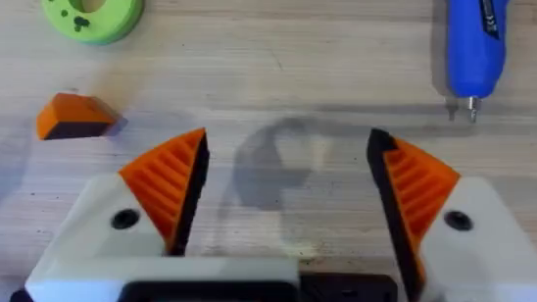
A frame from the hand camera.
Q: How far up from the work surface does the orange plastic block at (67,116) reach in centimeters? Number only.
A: 8.7
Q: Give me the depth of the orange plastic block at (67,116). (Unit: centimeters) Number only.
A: 27.8
